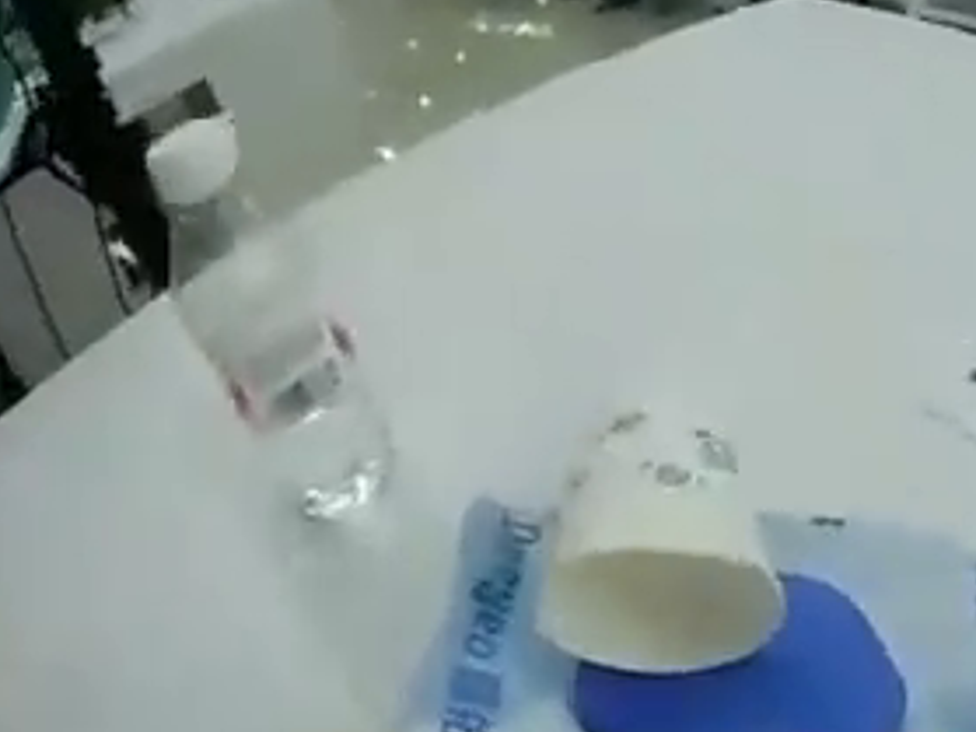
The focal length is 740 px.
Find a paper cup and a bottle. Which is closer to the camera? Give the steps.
Paper cup: pixel (659, 579), depth ≈ 19.8 cm
Bottle: pixel (257, 316), depth ≈ 23.8 cm
Depths: 19.8 < 23.8
Closer: paper cup
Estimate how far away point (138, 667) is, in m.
0.274
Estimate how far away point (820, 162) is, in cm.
47.4
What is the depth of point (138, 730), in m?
0.253
